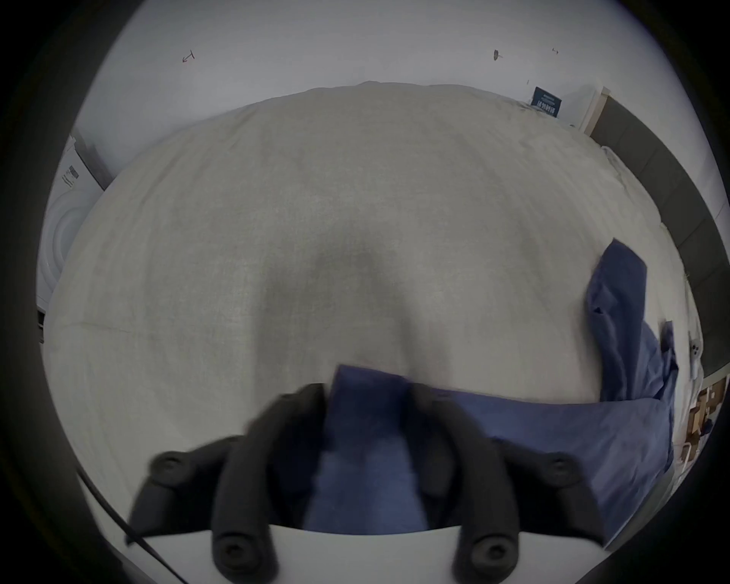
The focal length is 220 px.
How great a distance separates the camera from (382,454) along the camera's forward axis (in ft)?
0.302

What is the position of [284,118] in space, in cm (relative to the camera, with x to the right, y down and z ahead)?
(-14.5, -31.3, 28.5)

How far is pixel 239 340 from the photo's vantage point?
0.120 metres

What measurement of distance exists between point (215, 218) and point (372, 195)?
0.497 ft

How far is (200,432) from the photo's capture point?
0.093 metres

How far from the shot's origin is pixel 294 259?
14.4 centimetres

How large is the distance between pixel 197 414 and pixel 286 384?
0.072 meters

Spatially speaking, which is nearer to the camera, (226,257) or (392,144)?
(226,257)

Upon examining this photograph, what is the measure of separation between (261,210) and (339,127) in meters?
0.184

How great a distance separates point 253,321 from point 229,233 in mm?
89

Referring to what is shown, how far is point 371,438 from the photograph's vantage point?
0.096m

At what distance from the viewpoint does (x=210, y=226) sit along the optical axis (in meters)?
0.163

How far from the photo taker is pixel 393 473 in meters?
0.087

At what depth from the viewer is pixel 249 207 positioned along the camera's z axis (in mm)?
170

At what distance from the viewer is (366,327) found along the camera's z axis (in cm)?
12.5

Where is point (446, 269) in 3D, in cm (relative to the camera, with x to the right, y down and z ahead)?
(5.6, -1.6, 14.1)

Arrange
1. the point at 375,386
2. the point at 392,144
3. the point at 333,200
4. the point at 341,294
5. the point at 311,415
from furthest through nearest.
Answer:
1. the point at 392,144
2. the point at 333,200
3. the point at 341,294
4. the point at 375,386
5. the point at 311,415

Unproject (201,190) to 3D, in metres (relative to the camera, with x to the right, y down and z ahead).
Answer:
(-0.199, -0.124, 0.192)

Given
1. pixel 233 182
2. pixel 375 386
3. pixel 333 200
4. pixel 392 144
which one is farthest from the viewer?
pixel 392 144

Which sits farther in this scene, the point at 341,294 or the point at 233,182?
the point at 233,182

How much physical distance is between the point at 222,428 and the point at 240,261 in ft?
0.386

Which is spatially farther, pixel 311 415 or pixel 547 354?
pixel 547 354

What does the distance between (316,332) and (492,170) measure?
0.843 ft
